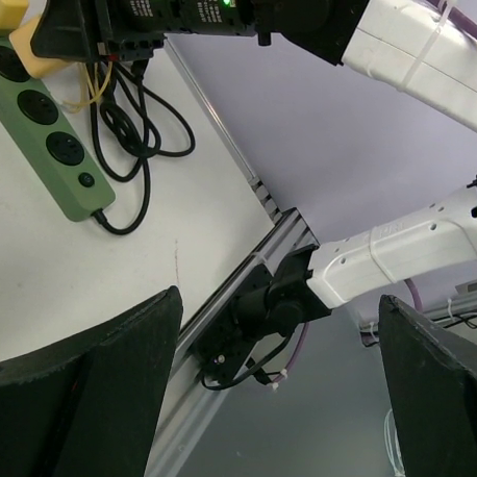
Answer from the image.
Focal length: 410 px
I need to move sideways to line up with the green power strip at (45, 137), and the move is 240 mm to the left.
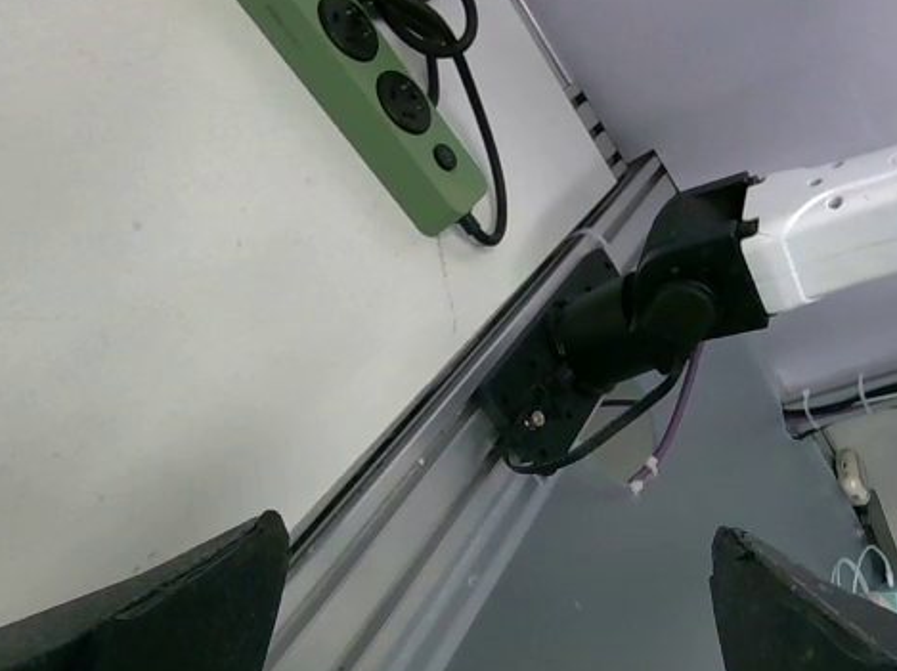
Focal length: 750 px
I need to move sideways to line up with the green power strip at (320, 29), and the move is 103 mm to the left.
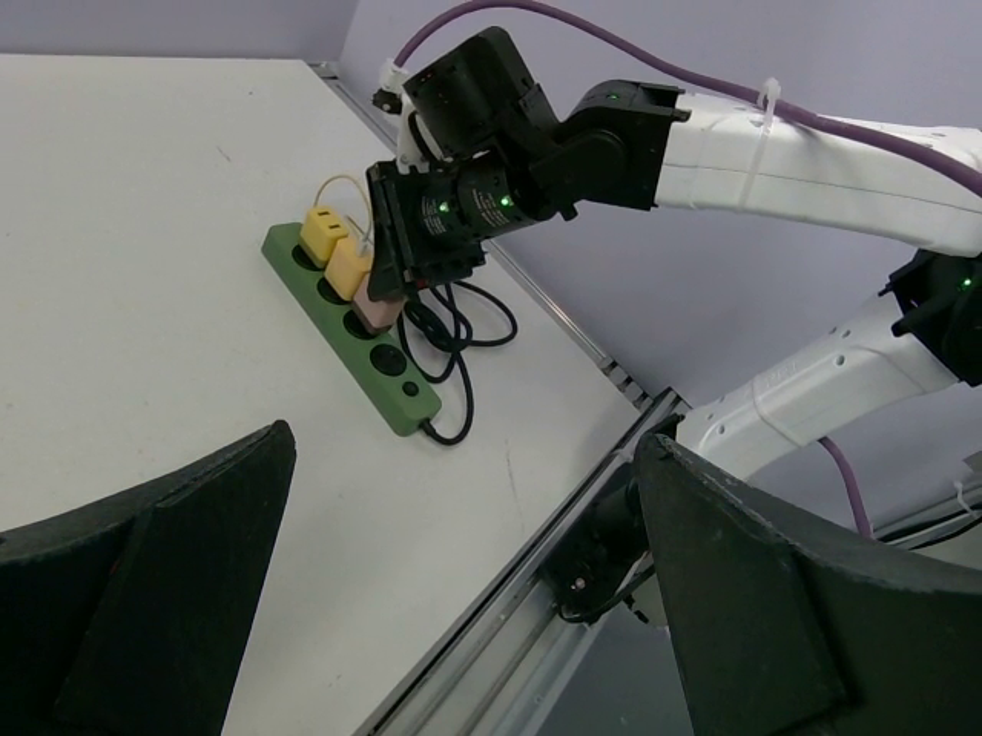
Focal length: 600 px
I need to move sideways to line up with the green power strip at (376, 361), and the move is 102 mm to the left.
